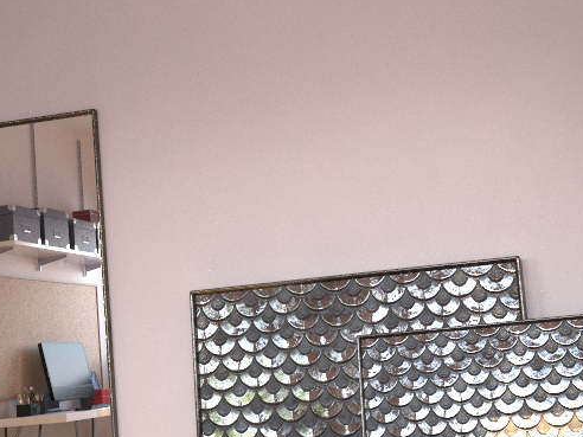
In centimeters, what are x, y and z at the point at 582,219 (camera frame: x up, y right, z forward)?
(0, 104, 370)

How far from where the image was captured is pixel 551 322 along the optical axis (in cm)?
354

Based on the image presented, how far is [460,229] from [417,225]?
0.16 m

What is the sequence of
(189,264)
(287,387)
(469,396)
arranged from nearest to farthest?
(469,396)
(287,387)
(189,264)

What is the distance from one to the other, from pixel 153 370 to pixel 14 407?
603 mm

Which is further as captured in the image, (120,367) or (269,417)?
(120,367)

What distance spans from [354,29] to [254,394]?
143cm

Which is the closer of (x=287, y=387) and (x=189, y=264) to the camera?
(x=287, y=387)

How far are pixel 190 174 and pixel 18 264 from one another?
31.6 inches

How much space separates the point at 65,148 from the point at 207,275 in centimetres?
80

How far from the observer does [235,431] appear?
3.89 meters

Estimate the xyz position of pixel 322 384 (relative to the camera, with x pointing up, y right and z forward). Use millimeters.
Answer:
(-604, 115, 3816)

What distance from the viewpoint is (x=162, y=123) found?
13.8 ft

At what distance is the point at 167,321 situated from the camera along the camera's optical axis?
4.13m

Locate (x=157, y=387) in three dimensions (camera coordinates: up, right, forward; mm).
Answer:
(-657, -518, 4115)

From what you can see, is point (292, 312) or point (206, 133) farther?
point (206, 133)

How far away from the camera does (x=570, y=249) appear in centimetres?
370

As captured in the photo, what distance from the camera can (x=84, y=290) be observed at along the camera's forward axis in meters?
4.23

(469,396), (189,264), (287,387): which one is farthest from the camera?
(189,264)

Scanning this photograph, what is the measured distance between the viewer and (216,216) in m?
4.11

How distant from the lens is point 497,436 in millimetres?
3511

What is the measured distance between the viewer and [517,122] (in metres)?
3.80

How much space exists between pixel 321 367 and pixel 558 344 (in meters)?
0.87
